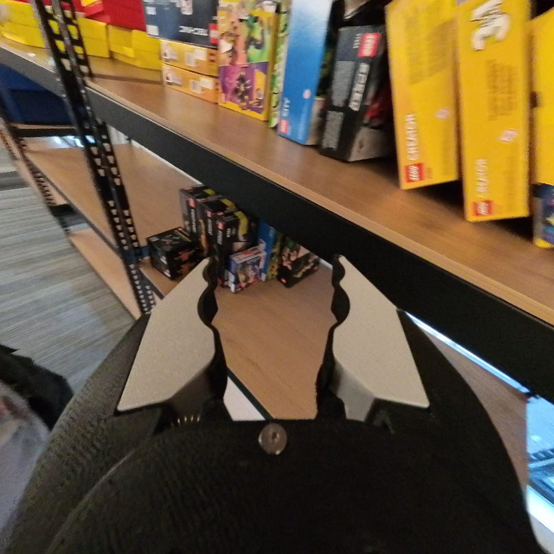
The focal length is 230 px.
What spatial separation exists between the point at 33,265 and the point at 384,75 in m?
2.222

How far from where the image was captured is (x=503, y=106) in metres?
0.207

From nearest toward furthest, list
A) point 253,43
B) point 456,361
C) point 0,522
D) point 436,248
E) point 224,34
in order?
1. point 436,248
2. point 0,522
3. point 253,43
4. point 224,34
5. point 456,361

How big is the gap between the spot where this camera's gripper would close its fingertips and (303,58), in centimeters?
35.8

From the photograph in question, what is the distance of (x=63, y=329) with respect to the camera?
1.300 meters

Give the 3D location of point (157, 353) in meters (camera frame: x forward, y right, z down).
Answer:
(0.074, -0.038, 0.024)

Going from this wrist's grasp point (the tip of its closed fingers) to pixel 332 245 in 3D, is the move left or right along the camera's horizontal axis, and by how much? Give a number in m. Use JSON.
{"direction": "right", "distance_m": 0.060}

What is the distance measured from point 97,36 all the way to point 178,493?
4.749 feet

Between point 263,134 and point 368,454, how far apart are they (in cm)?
45.2

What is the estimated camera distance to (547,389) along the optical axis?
0.553 ft

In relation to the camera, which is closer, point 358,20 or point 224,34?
point 358,20

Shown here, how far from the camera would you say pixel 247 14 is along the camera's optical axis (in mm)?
421

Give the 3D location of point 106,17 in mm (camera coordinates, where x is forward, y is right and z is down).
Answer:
(868, -637, -968)

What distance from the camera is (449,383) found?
0.065 meters

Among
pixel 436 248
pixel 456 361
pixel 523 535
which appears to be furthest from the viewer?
pixel 456 361

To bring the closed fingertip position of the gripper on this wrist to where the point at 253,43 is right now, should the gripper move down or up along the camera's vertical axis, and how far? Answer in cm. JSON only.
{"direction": "up", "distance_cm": 42.5}

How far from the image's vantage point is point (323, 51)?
314 millimetres

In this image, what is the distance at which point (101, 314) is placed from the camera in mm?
1407

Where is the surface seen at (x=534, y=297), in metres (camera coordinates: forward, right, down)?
(0.160, 0.177, 0.014)

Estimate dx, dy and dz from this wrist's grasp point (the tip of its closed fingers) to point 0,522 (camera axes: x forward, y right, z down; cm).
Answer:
(10.5, -30.6, 28.6)

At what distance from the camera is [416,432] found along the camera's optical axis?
54 mm

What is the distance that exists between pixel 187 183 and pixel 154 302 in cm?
78.4

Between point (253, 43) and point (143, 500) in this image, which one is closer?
point (143, 500)

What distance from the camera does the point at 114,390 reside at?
0.063 metres

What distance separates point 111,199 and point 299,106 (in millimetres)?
684

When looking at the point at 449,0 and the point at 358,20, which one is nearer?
the point at 449,0
